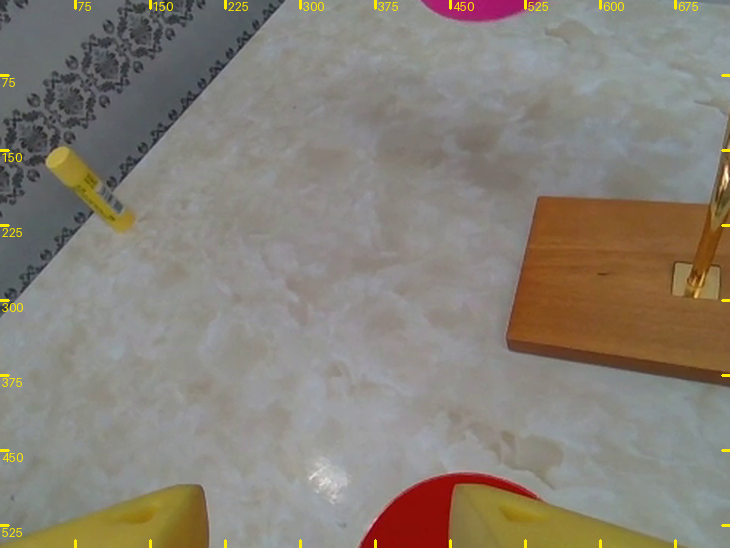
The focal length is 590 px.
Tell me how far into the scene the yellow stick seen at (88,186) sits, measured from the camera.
It's about 21.5 in away.
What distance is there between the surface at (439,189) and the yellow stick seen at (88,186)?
Just about 13.1 in.
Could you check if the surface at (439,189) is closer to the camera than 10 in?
No.
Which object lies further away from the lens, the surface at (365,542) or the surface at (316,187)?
I think the surface at (316,187).
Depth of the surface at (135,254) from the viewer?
Close to 22.5 in.
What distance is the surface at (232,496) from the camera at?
Depth: 15.9 in.
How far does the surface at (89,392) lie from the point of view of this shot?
It's roughly 19.4 in from the lens.
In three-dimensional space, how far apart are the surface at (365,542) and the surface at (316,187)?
approx 15.2 in
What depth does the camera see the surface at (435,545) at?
Around 8.2 in.
